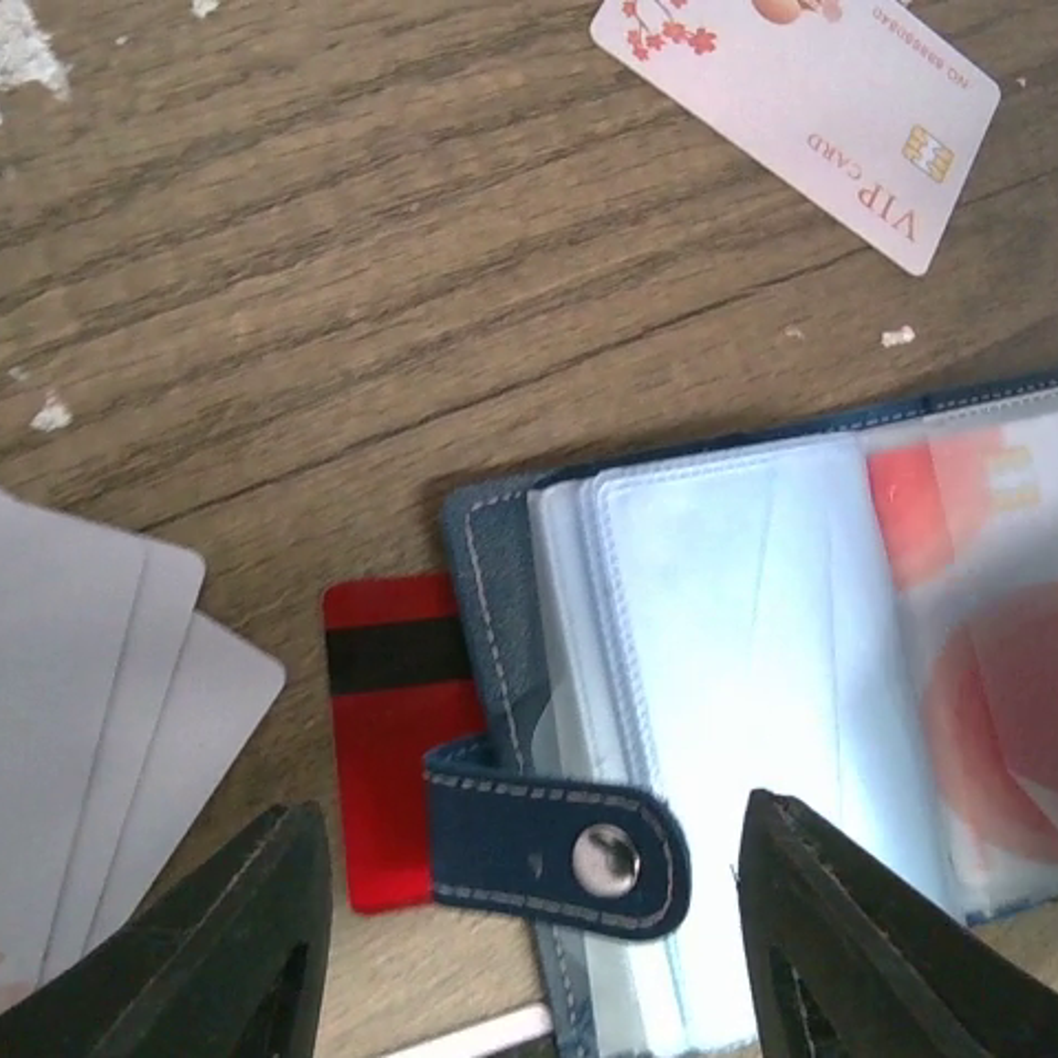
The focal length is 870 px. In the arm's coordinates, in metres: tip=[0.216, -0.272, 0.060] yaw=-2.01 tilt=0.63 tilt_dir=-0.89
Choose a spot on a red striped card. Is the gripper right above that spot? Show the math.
Red striped card: pixel (386, 728)
Spot straight below the gripper: (470, 801)
Gap right in the picture ≈ -0.010 m
Gap up in the picture ≈ 0.009 m
Picture right, in the arm's axes = (cos(yaw), sin(yaw)) = (cos(-2.01), sin(-2.01)) = (-0.425, -0.905)
Picture up, in the arm's axes = (-sin(yaw), cos(yaw)) = (0.905, -0.425)
Move = gap right × picture right + gap up × picture up = -0.010 × (-0.425, -0.905) + 0.009 × (0.905, -0.425) = (0.012, 0.005) m
Target = tip + move = (0.216, -0.272) + (0.012, 0.005) = (0.228, -0.267) m
Distance to move = √(0.012² + 0.005²) = 0.013 m
Lined up (within 0.02 m)? 0.013 < 0.02, so yes
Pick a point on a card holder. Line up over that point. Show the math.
Card holder: pixel (743, 662)
Spot straight below the gripper: (470, 801)
Gap right in the picture ≈ 0.048 m
Gap up in the picture ≈ 0.019 m
Picture right, in the arm's axes = (cos(yaw), sin(yaw)) = (cos(-2.01), sin(-2.01)) = (-0.425, -0.905)
Picture up, in the arm's axes = (-sin(yaw), cos(yaw)) = (0.905, -0.425)
Move = gap right × picture right + gap up × picture up = 0.048 × (-0.425, -0.905) + 0.019 × (0.905, -0.425) = (-0.003, -0.052) m
Target = tip + move = (0.216, -0.272) + (-0.003, -0.052) = (0.213, -0.324) m
Distance to move = √((-0.003)² + (-0.052)²) = 0.052 m
Lined up already (within 0.02 m)? 0.052 ≥ 0.02, so no
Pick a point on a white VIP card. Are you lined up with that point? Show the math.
White VIP card: pixel (799, 100)
Spot straight below the gripper: (470, 801)
Gap right in the picture ≈ 0.073 m
Gap up in the picture ≈ 0.133 m
Picture right, in the arm's axes = (cos(yaw), sin(yaw)) = (cos(-2.01), sin(-2.01)) = (-0.425, -0.905)
Picture up, in the arm's axes = (-sin(yaw), cos(yaw)) = (0.905, -0.425)
Move = gap right × picture right + gap up × picture up = 0.073 × (-0.425, -0.905) + 0.133 × (0.905, -0.425) = (0.089, -0.123) m
Target = tip + move = (0.216, -0.272) + (0.089, -0.123) = (0.305, -0.395) m
Distance to move = √(0.089² + (-0.123)²) = 0.152 m
Lined up (within 0.02 m)? 0.152 ≥ 0.02, so no
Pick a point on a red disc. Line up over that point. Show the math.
Red disc: pixel (1052, 662)
Spot straight below the gripper: (470, 801)
Gap right in the picture ≈ 0.113 m
Gap up in the picture ≈ 0.018 m
Picture right, in the arm's axes = (cos(yaw), sin(yaw)) = (cos(-2.01), sin(-2.01)) = (-0.425, -0.905)
Picture up, in the arm's axes = (-sin(yaw), cos(yaw)) = (0.905, -0.425)
Move = gap right × picture right + gap up × picture up = 0.113 × (-0.425, -0.905) + 0.018 × (0.905, -0.425) = (-0.032, -0.110) m
Target = tip + move = (0.216, -0.272) + (-0.032, -0.110) = (0.184, -0.382) m
Distance to move = √((-0.032)² + (-0.110)²) = 0.115 m
Lined up already (within 0.02 m)? 0.115 ≥ 0.02, so no
